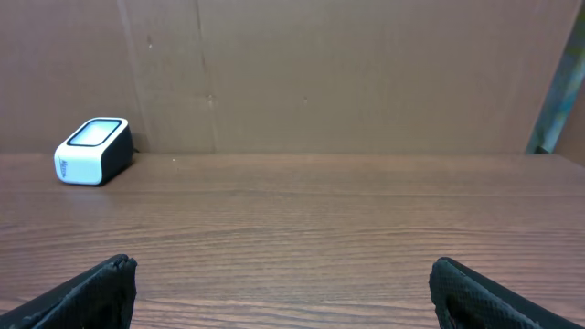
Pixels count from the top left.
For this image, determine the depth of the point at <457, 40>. 538 millimeters.
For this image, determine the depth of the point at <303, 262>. 349 millimeters.
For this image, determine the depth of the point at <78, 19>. 542 millimeters.
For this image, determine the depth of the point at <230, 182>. 529 millimeters.
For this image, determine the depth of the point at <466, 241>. 379 millimeters.
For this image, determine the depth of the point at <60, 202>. 472 millimeters.
